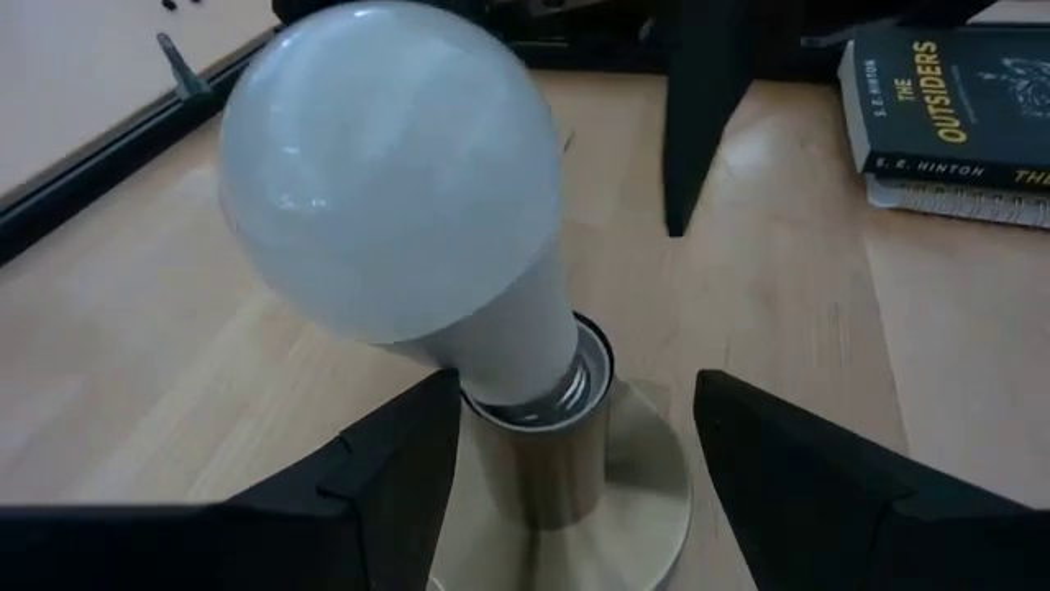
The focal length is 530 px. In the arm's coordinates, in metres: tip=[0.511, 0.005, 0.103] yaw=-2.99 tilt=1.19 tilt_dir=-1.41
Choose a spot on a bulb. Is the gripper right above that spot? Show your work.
Bulb: at (391, 150)
Going straight down, the gripper lands at: (573, 574)
Offset right in the picture: about -0.026 m
Offset up in the picture: about 0.000 m
Picture right, in the arm's axes = (cos(yaw), sin(yaw)) = (cos(-2.99), sin(-2.99)) = (-0.989, -0.151)
Picture up, in the arm's axes = (-sin(yaw), cos(yaw)) = (0.151, -0.989)
Move = offset right * picture right + offset up * picture up = -0.026 * (-0.989, -0.151) + 0.000 * (0.151, -0.989) = (0.026, 0.004) m
New position = tip + move = (0.511, 0.005) + (0.026, 0.004) = (0.537, 0.009) m
Length of the move = sqrt(0.026^2 + 0.004^2) = 0.026 m
Lined up (within 0.02 m)? 0.026 >= 0.02, so no
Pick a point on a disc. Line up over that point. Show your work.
Disc: at (614, 552)
Going straight down, the gripper lands at: (573, 574)
Offset right in the picture: about 0.014 m
Offset up in the picture: about 0.007 m
Picture right, in the arm's axes = (cos(yaw), sin(yaw)) = (cos(-2.99), sin(-2.99)) = (-0.989, -0.151)
Picture up, in the arm's axes = (-sin(yaw), cos(yaw)) = (0.151, -0.989)
Move = offset right * picture right + offset up * picture up = 0.014 * (-0.989, -0.151) + 0.007 * (0.151, -0.989) = (-0.013, -0.009) m
New position = tip + move = (0.511, 0.005) + (-0.013, -0.009) = (0.498, -0.004) m
Length of the move = sqrt((-0.013)^2 + (-0.009)^2) = 0.016 m
Lined up before moving (within 0.02 m)? 0.016 < 0.02, so yes
